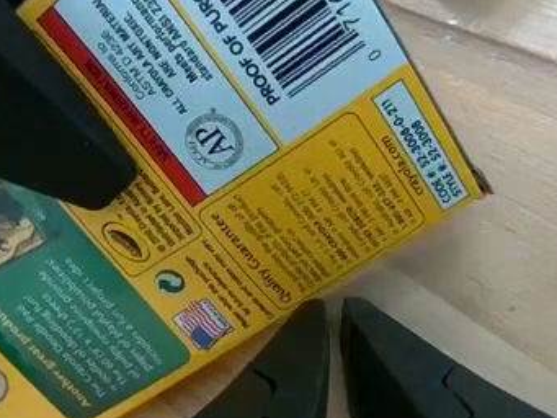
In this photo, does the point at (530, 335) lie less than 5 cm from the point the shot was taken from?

No.

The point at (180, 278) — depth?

9.7 cm.

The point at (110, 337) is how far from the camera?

10.2 cm.

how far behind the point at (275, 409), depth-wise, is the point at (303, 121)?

2.3 cm.

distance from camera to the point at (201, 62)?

8.2 cm.

